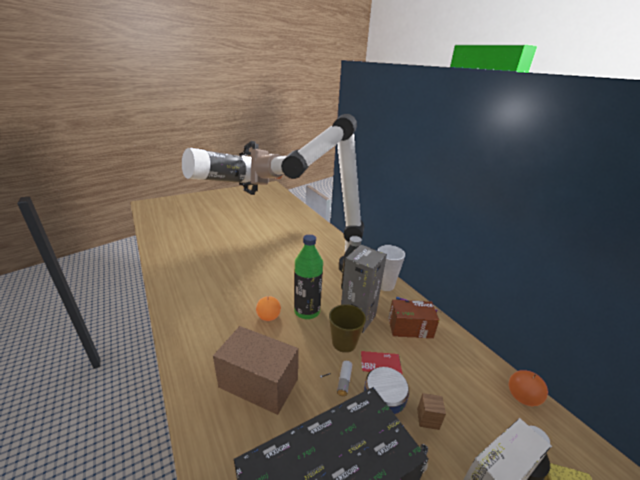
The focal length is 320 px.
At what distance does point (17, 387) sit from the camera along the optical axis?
1.583 metres

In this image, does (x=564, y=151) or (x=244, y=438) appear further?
(x=564, y=151)

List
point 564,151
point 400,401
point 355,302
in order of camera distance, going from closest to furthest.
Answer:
point 400,401 < point 355,302 < point 564,151

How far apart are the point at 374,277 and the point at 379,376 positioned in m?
0.202

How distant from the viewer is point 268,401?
1.901 ft

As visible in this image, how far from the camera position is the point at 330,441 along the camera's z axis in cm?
46.6

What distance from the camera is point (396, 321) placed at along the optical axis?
0.744m

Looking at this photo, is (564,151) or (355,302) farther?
(564,151)

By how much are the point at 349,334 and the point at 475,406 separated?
10.87 inches

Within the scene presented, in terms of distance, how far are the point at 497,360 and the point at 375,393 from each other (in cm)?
36.0

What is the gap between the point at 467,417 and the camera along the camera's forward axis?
1.975ft

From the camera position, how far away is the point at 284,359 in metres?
0.584

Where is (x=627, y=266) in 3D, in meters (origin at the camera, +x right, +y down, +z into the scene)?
(0.753, 0.065, 0.781)

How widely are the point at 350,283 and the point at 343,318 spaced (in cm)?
8.8

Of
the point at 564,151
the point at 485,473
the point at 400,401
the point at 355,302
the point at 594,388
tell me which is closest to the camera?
the point at 485,473

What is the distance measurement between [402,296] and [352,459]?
0.514m

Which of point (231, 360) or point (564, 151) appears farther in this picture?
point (564, 151)

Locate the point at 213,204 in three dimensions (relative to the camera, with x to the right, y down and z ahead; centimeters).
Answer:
(-46.1, -15.4, 138.1)

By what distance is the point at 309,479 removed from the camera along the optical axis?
1.388ft

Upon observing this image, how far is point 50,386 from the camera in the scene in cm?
159.5

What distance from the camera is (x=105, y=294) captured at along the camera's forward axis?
220.2 cm

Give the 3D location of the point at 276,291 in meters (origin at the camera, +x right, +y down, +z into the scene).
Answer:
(-0.122, 0.144, 0.895)

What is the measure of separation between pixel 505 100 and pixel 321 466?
40.87 inches
